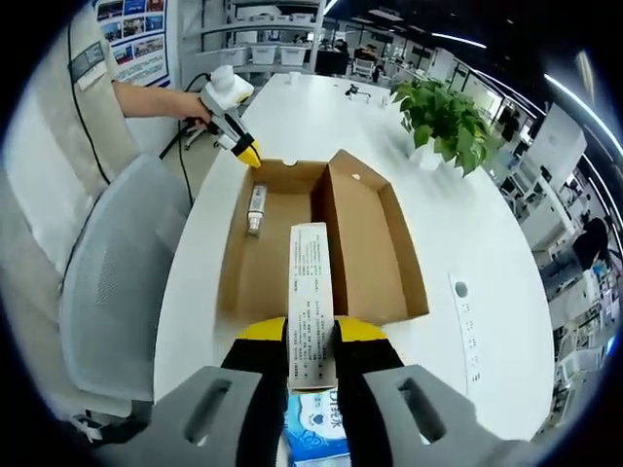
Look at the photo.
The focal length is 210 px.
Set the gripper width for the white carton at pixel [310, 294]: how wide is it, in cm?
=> roughly 2.5 centimetres
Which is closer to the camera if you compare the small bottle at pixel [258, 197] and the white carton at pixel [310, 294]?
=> The white carton is closer to the camera.
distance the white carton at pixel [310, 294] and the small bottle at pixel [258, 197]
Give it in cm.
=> Approximately 31.6 centimetres.
